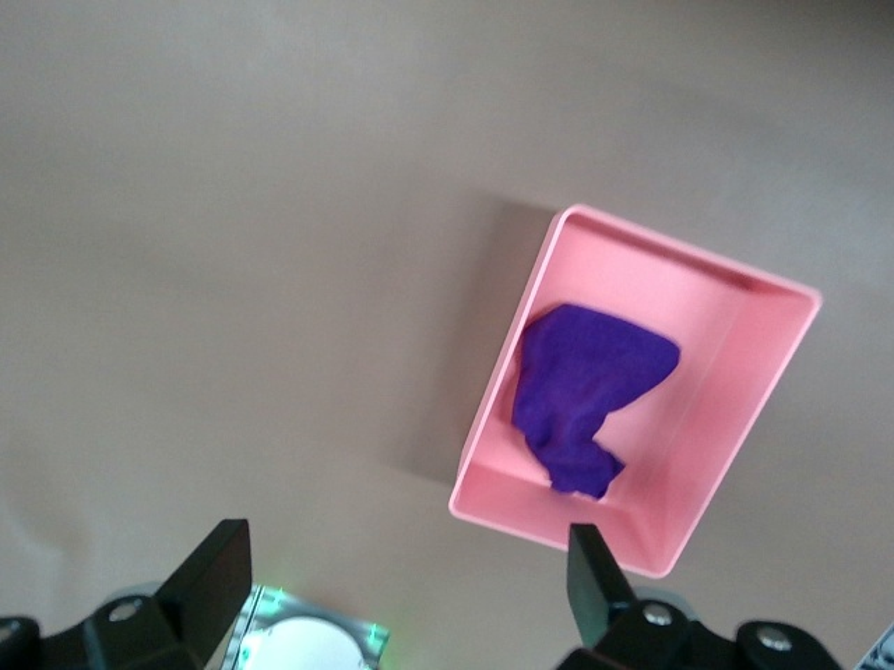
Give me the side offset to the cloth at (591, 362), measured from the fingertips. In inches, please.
6.3 to the right
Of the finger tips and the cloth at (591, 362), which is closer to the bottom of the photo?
the finger tips
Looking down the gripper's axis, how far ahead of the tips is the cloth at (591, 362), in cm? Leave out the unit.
39.8
